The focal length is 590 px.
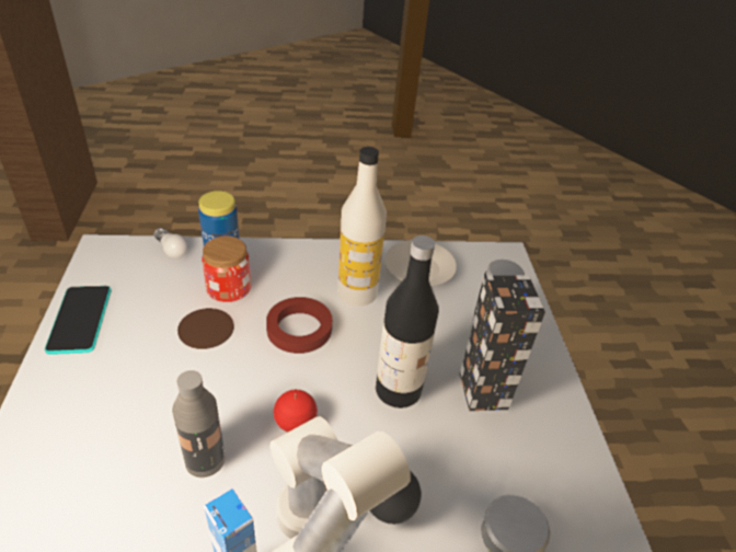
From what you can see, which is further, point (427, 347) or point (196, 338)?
point (196, 338)

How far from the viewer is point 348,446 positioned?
1.937 ft

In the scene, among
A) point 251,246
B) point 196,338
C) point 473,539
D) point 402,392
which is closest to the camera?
point 473,539

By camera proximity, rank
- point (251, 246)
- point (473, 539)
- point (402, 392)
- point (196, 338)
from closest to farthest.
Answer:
point (473, 539)
point (402, 392)
point (196, 338)
point (251, 246)

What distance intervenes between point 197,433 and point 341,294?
41.7cm

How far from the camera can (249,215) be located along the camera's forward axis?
2.496 metres

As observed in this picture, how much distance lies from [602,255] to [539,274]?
335 millimetres

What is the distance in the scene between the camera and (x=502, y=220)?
2.604 metres

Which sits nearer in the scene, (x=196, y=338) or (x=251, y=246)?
(x=196, y=338)

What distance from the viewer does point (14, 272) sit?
84.18 inches

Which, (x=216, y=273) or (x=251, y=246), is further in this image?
(x=251, y=246)

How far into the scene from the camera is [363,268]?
103.8cm

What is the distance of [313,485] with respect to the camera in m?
0.706

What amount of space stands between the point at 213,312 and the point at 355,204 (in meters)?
0.322

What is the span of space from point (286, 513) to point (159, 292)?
1.666 ft

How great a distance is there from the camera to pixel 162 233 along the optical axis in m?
1.161

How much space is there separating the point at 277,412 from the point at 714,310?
2.024 meters

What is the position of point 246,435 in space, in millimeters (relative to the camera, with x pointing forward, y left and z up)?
(878, 178, -234)

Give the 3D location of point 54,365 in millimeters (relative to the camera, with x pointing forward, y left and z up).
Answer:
(949, 495, -141)

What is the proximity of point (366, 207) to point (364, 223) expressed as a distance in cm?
2.8

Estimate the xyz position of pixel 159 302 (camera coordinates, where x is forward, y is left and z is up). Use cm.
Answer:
(106.8, 37.2, -4.8)

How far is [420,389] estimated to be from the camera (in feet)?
3.030

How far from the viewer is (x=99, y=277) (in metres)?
1.106
